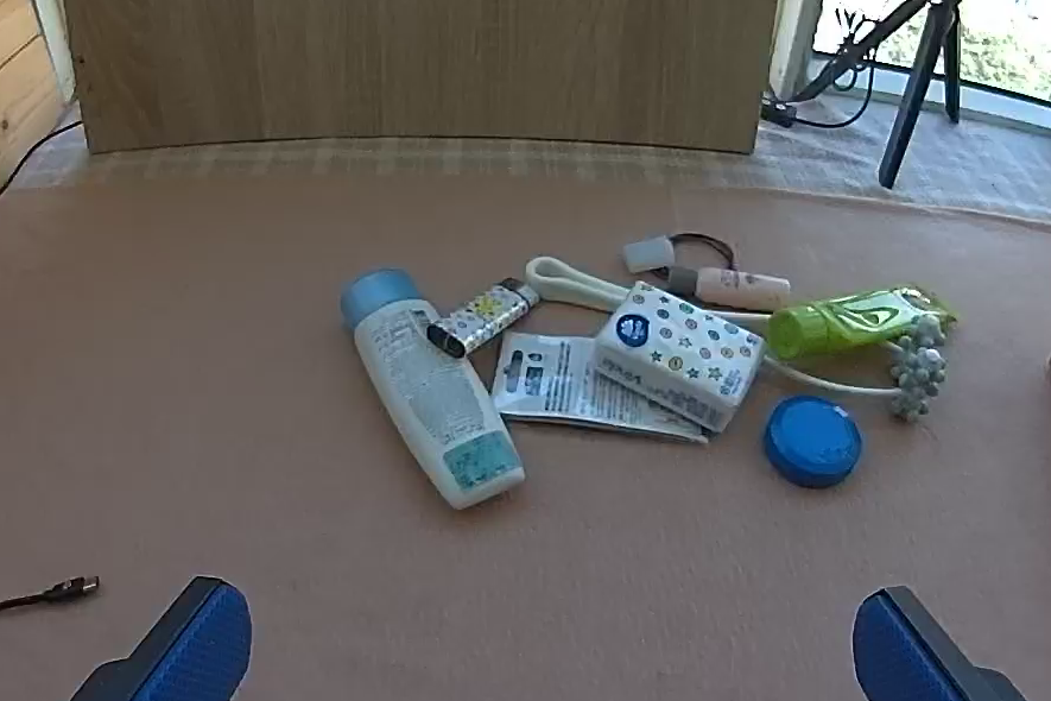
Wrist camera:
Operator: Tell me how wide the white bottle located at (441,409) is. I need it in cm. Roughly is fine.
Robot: 4 centimetres.
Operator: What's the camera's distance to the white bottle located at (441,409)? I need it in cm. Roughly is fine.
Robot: 33 centimetres.
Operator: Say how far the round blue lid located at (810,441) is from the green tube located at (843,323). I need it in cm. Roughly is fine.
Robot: 7 centimetres.
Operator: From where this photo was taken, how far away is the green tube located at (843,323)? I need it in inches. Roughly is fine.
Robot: 15 inches.
